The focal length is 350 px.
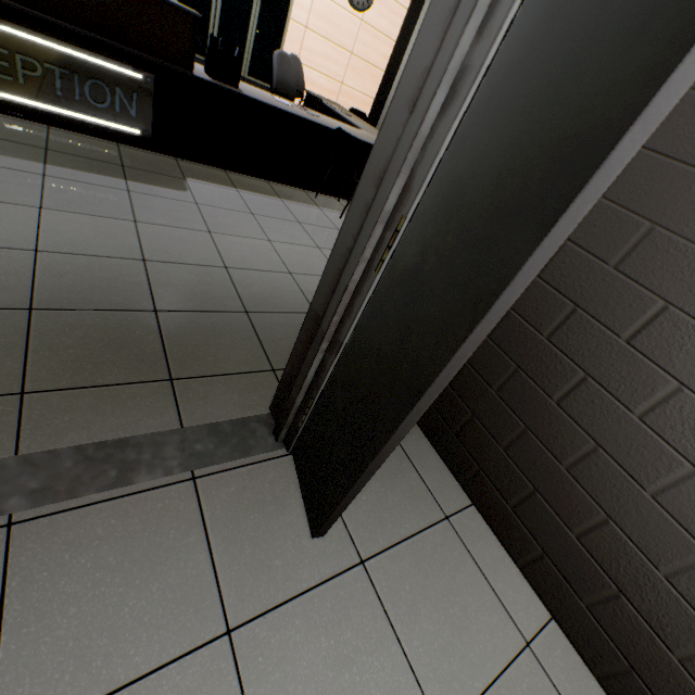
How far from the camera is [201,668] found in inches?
37.1

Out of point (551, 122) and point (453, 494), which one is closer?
point (551, 122)

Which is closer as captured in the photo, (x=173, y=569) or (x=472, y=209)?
(x=472, y=209)

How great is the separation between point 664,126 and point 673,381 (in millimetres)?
807

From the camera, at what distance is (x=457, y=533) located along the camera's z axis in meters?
1.57

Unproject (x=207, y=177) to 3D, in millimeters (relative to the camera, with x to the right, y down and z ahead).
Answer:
(-1429, -1740, 3559)

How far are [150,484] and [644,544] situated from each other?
172 cm

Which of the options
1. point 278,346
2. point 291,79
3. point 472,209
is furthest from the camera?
point 291,79

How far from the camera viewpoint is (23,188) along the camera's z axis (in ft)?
7.29

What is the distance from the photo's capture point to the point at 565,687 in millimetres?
1260

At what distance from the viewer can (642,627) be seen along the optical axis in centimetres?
120

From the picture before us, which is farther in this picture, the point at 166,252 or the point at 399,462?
the point at 166,252

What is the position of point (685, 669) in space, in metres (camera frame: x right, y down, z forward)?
(1.08, 1.03, 1.11)

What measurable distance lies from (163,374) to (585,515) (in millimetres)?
1846

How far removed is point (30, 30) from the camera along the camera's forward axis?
2.61 meters

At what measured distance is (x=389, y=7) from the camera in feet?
21.2

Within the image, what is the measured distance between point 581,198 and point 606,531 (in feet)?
4.26

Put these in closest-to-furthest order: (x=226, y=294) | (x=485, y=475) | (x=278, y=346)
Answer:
(x=485, y=475), (x=278, y=346), (x=226, y=294)

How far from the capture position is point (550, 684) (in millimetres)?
1248

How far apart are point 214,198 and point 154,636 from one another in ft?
10.7

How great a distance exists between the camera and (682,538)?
43.5 inches

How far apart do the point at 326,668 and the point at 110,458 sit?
985 millimetres

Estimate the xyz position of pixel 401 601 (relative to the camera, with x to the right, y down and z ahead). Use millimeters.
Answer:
(195, 922, 1264)
